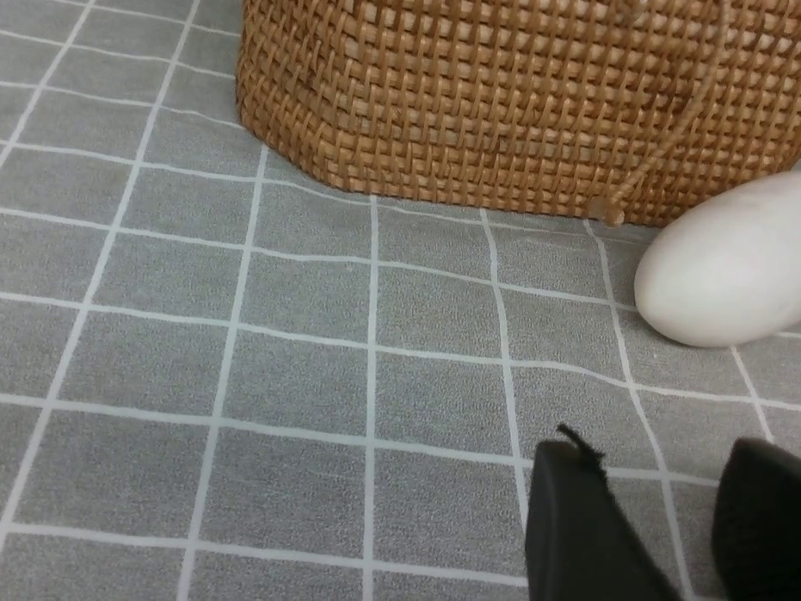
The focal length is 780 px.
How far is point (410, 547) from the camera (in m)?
0.222
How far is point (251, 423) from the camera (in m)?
0.239
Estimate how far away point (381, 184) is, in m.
0.326
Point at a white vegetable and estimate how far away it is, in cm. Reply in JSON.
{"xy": [759, 257], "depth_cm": 27.8}
